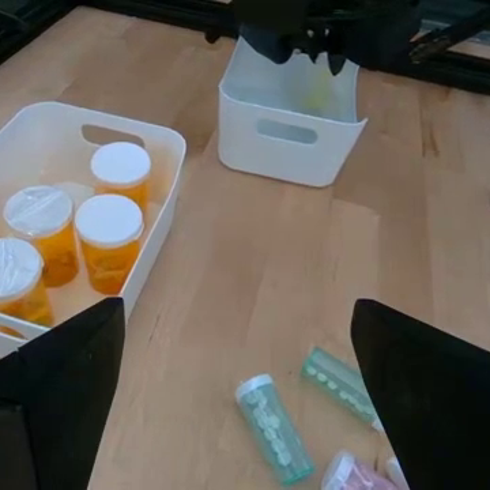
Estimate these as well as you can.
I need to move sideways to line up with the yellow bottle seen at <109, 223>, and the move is 7.1 centimetres to the left.
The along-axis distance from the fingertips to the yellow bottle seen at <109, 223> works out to 19.3 centimetres.
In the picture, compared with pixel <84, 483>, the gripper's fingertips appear higher.
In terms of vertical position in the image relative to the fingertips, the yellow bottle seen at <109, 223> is further up.
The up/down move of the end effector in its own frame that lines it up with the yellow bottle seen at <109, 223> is 3.1 centimetres down.
